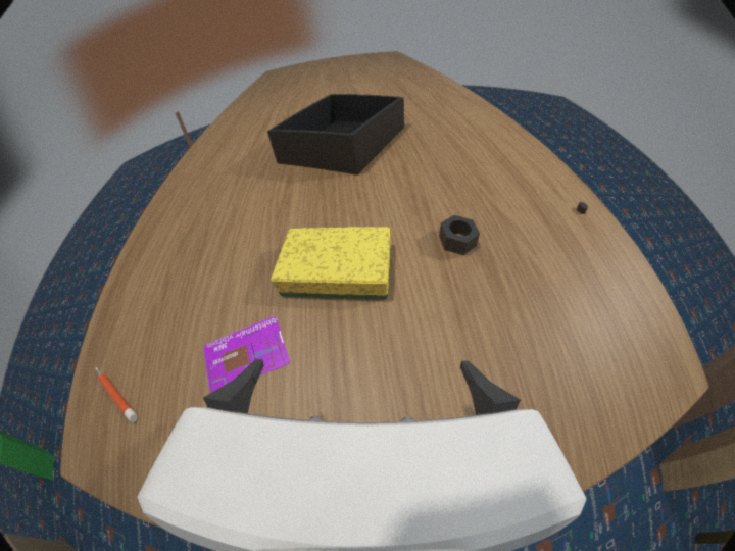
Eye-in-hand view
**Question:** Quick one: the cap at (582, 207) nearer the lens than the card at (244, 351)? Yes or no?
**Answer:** no

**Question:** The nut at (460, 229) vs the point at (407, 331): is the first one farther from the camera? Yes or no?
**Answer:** yes

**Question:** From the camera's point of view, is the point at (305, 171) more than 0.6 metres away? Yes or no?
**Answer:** no

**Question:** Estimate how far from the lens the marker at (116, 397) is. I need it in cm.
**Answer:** 19.6

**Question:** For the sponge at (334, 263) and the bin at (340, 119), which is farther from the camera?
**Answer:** bin

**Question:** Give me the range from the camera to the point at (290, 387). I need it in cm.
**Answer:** 21.7

